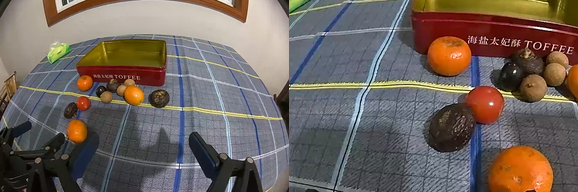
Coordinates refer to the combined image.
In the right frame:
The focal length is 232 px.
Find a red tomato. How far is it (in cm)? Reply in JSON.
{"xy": [484, 104], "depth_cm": 17.0}
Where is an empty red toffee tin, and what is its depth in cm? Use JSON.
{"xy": [510, 41], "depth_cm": 21.3}
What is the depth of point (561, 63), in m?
0.198
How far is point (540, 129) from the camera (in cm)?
17.5
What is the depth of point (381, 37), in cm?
27.7
